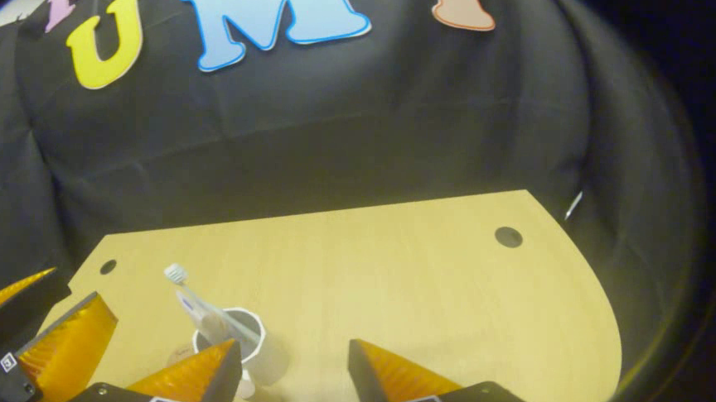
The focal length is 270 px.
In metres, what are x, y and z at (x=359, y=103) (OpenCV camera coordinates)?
(0.012, -0.211, 0.496)

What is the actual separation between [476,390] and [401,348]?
0.228 meters

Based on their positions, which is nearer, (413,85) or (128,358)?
(128,358)

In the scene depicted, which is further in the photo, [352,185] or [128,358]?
[352,185]

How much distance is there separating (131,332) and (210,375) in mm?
329

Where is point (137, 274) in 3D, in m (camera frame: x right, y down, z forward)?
(-0.391, 0.139, 0.356)

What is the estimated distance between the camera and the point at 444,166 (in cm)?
55.6

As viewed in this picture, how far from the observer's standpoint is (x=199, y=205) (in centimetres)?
61.2

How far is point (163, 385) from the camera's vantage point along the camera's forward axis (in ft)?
0.198

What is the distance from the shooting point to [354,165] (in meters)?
0.557

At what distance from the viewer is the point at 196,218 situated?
0.632 m

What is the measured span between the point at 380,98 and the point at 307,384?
0.523 metres

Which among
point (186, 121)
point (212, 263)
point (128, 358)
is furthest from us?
point (186, 121)

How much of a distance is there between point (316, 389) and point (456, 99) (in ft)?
1.883

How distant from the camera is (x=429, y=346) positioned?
272 mm

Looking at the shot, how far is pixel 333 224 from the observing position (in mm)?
499

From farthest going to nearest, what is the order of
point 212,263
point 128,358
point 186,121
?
1. point 186,121
2. point 212,263
3. point 128,358

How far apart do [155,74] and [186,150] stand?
0.241 m

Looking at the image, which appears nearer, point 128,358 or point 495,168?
point 128,358

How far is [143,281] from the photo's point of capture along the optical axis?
13.42 inches

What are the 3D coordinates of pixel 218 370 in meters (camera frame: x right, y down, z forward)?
(-0.057, 0.083, 0.085)

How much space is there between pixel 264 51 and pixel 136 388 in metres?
0.577

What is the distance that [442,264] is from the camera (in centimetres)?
39.4
